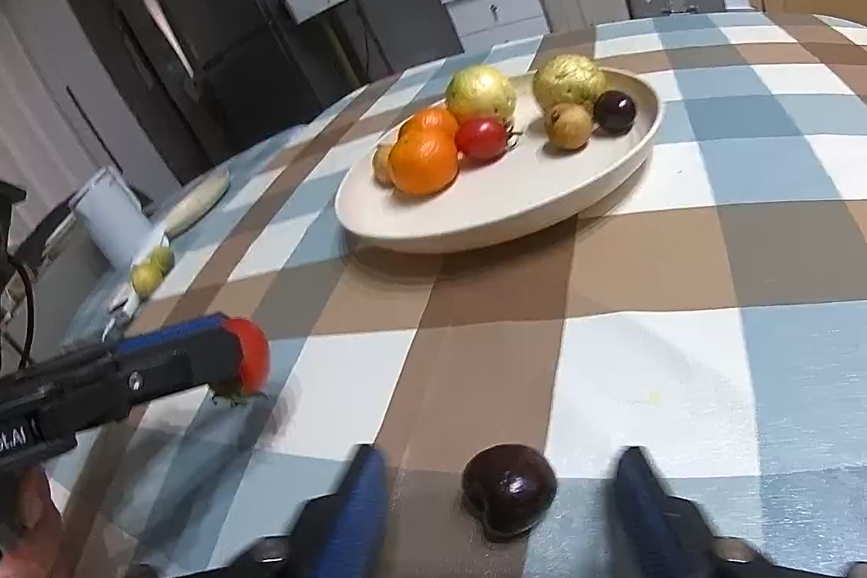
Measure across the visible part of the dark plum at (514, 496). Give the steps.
Actual size ≈ 2.5 cm
Endpoints: (482, 450), (535, 525)
Size in pixels = √((535 - 482)² + (525 - 450)²) = 92 px
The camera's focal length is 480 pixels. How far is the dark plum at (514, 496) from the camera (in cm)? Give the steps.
Distance = focal length · actual size / size in pixels = 480 · 2.5 / 92 = 13.0 cm
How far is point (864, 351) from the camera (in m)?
0.127
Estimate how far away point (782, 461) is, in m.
0.117
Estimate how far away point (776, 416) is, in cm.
12.6
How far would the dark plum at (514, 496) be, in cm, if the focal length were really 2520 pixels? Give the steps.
Distance = focal length · actual size / size in pixels = 2520 · 2.5 / 92 = 68.5 cm
